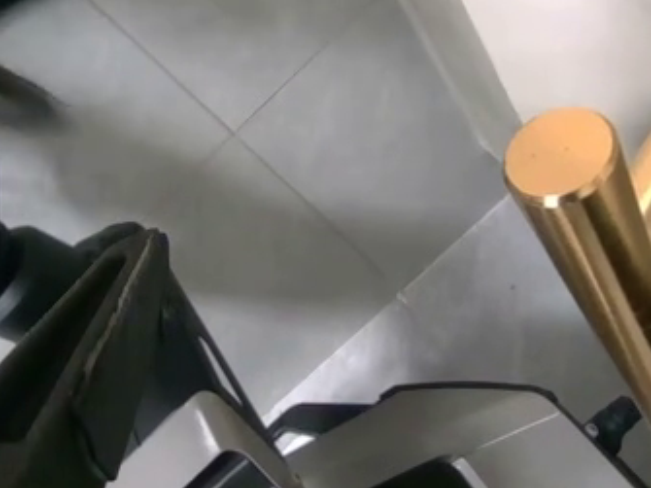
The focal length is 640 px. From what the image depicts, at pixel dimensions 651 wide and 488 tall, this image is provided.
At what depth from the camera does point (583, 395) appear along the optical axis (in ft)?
2.572

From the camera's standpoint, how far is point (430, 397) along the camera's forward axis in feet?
2.192

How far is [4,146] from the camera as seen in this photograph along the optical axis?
0.702m

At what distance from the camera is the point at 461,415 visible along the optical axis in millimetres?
627
